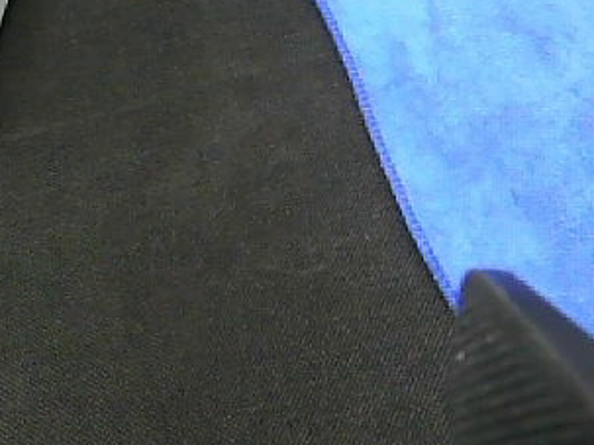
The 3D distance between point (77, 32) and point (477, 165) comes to 0.21 m.
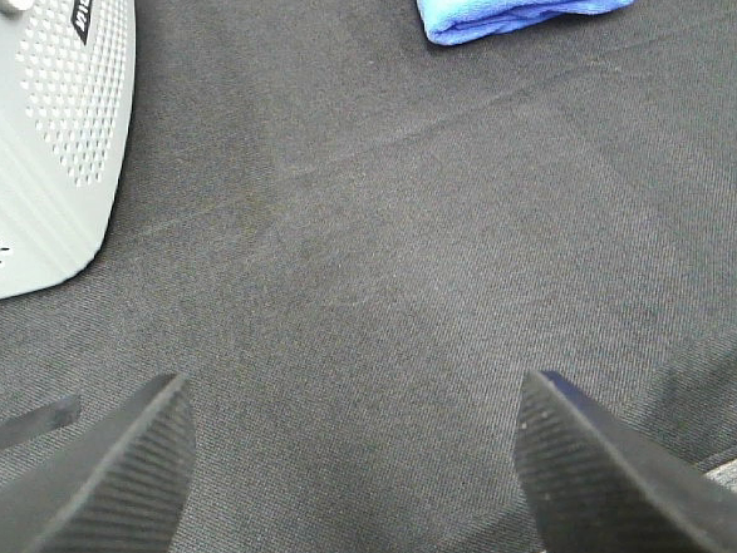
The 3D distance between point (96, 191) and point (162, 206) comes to 0.05 m.
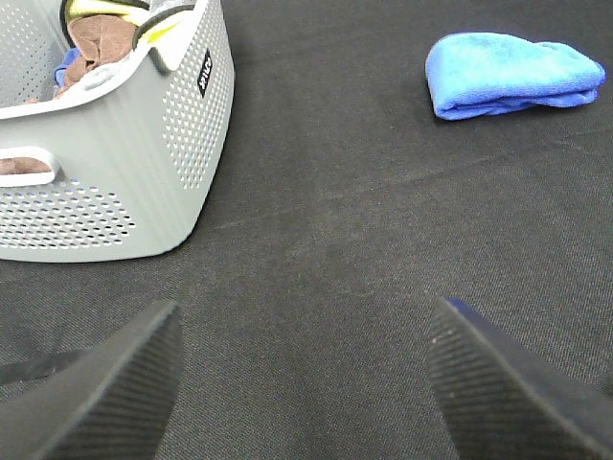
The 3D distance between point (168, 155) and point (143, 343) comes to 0.32 m.
